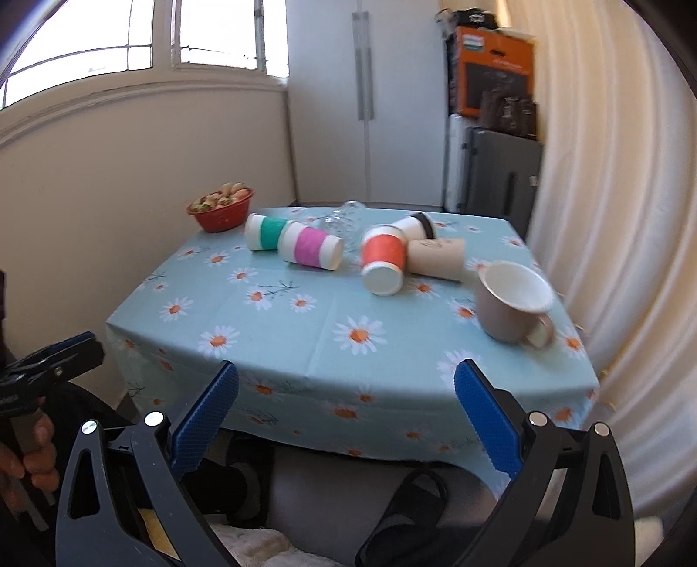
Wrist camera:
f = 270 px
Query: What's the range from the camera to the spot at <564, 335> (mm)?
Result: About 283 mm.
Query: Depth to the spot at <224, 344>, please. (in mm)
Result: The camera is 312 mm from the spot at <224, 344>.
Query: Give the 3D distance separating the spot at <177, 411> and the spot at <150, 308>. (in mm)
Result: Close to 417 mm.
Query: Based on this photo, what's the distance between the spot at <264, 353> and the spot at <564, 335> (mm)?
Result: Straight line: 407 mm.
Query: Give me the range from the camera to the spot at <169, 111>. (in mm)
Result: It's about 615 mm away.
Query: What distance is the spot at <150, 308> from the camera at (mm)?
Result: The spot at <150, 308> sits about 375 mm away.
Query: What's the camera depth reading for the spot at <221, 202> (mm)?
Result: Looks like 595 mm.
